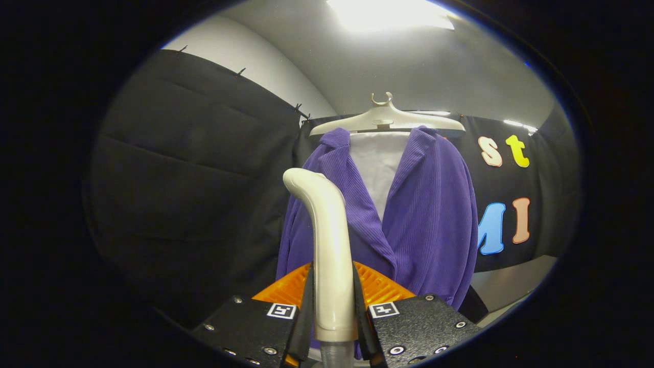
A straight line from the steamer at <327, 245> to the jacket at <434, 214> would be 18.2 cm long.
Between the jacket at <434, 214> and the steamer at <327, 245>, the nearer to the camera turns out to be the steamer.
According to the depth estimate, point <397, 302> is 6.3 cm from the camera.
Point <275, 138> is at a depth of 93.3 cm.
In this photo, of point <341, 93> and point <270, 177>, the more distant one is point <341, 93>.
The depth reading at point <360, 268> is 12.4 cm.
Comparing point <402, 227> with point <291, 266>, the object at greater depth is point <291, 266>.
